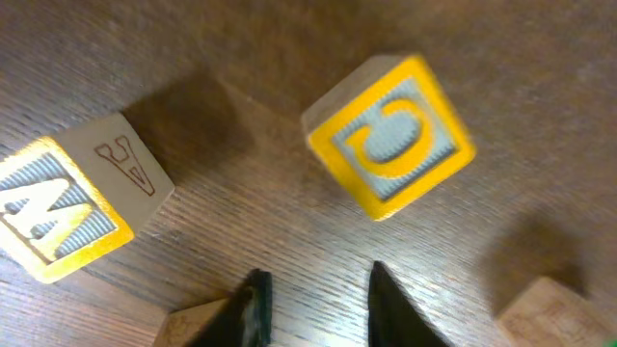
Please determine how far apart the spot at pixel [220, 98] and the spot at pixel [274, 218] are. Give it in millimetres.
44 mm
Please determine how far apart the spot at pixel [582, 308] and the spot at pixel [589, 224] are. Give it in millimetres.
32 mm
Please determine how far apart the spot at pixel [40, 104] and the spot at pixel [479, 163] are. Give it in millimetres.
142 mm
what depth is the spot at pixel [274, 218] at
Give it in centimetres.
11.1 cm
